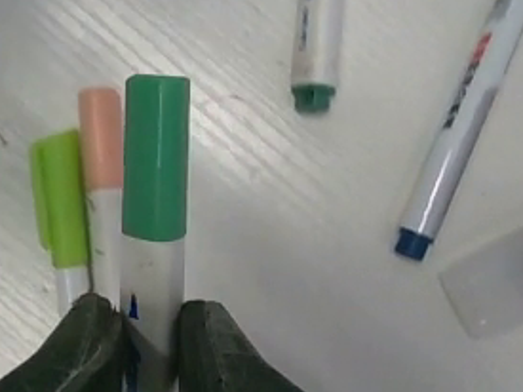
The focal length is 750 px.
If the white pen near <449, 155> tows the green cap near <158, 101> behind it, which way is the pair heading in the image, right or left?
A) right B) left
A

Which is horizontally closer to the image's right edge, the white pen near <449, 155> or the green cap near <158, 101>?
A) the green cap B) the white pen
B

Suppose a cable pulls the white pen near <449, 155> and the green cap near <158, 101> toward the lens at the same speed. Does the white pen near <449, 155> arrive first?
A) no B) yes
A

